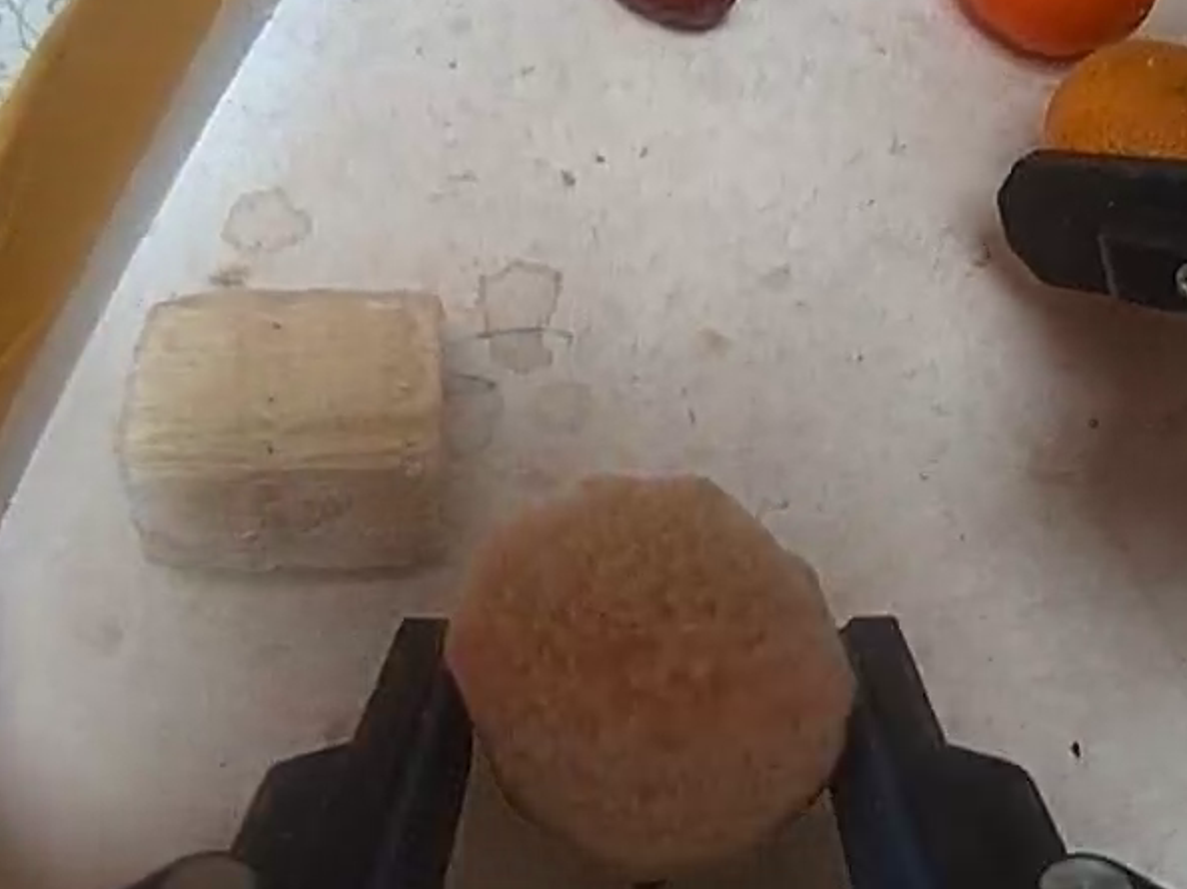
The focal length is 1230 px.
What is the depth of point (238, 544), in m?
0.124
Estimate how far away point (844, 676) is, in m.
0.105
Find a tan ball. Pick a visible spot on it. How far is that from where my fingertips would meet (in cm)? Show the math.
Where the fingertips would meet: pixel (638, 655), depth ≈ 13.1 cm
Tan ball: pixel (650, 694), depth ≈ 10.2 cm
Ahead = object depth - fingertip depth = 10.2 - 13.1 = -2.9 cm
Right of the fingertips ≈ 0.1 cm
Down from the fingertips ≈ -0.4 cm
Straight-line distance = √(ahead² + right² + down²) = √((-2.9)² + 0.1² + (-0.4)²) = 2.9 cm
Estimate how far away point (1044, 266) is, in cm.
16.0
